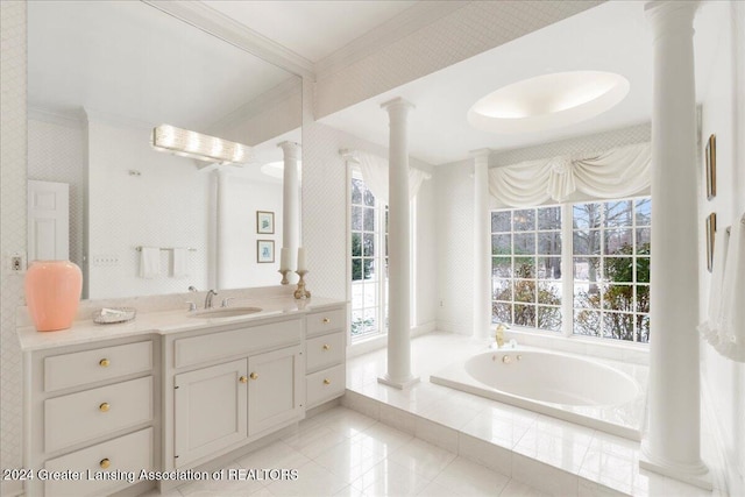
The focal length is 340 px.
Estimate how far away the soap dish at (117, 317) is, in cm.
183.4
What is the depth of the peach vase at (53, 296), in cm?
159.5
